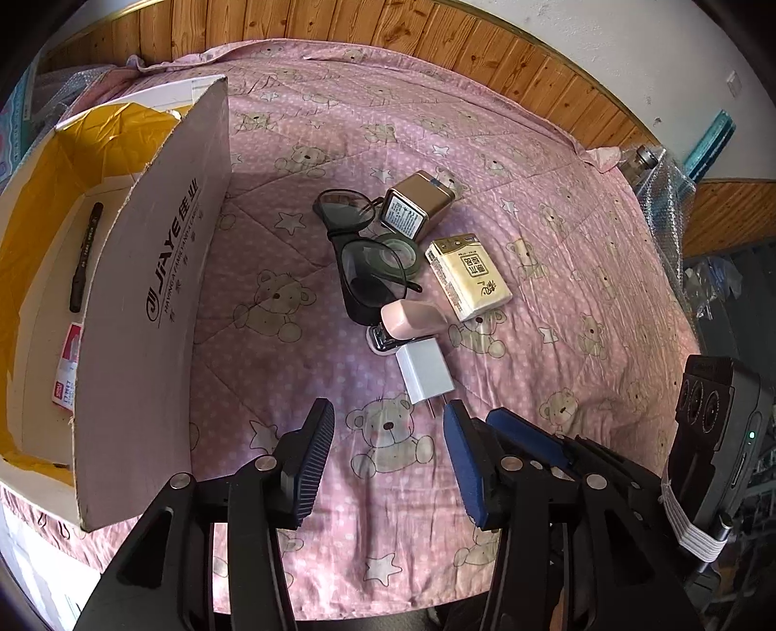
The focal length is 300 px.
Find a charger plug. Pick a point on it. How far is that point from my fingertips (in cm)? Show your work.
Where the fingertips would meet: at (387, 406), depth: about 13.1 cm
Charger plug: at (424, 371), depth: about 21.0 cm
Ahead = object depth - fingertip depth = 21.0 - 13.1 = 7.9 cm
Right of the fingertips: about 2.6 cm
Down from the fingertips: about -0.5 cm
Straight-line distance = sqrt(ahead^2 + right^2 + down^2) = sqrt(7.9^2 + 2.6^2 + (-0.5)^2) = 8.3 cm
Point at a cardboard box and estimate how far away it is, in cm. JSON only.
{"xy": [145, 290], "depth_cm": 11.2}
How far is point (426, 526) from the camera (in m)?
0.181
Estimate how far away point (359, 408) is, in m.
0.205
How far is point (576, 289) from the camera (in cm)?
32.9
